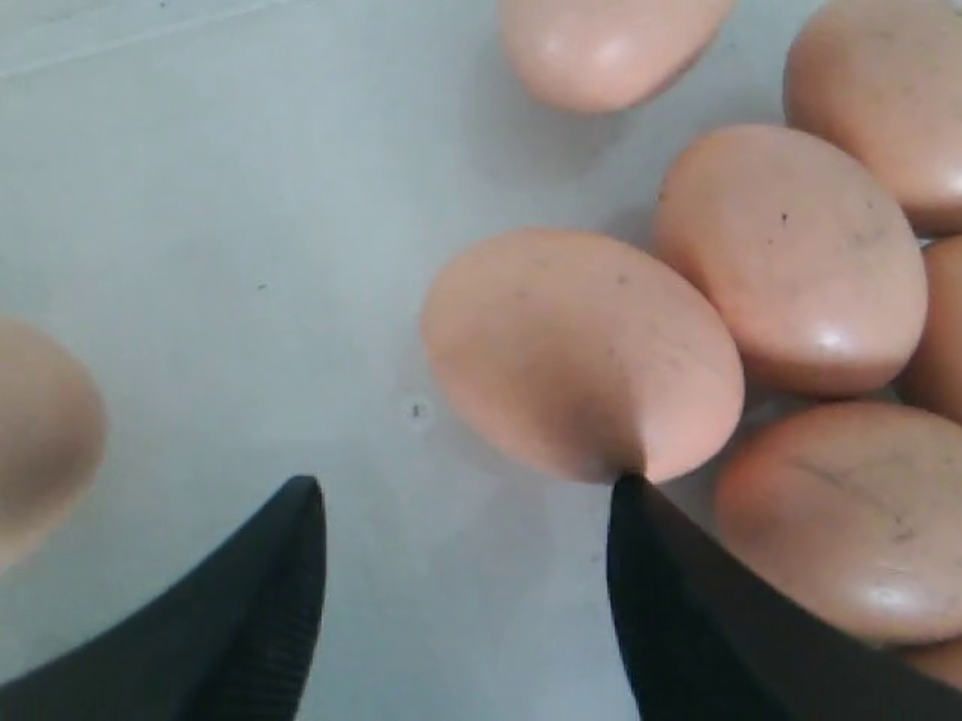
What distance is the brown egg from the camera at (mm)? 116 mm
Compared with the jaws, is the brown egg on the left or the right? right
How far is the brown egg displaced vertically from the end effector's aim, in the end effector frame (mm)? up: 28 mm
